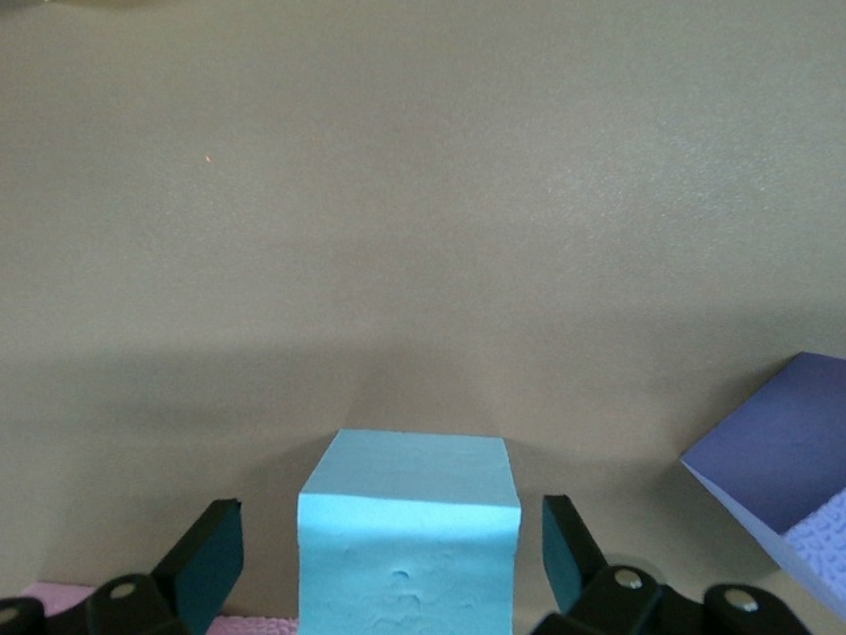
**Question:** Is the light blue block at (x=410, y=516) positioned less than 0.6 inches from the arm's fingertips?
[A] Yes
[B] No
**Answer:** [B] No

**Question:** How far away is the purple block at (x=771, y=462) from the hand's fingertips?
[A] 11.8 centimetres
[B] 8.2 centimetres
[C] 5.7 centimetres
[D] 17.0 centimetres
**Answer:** [A] 11.8 centimetres

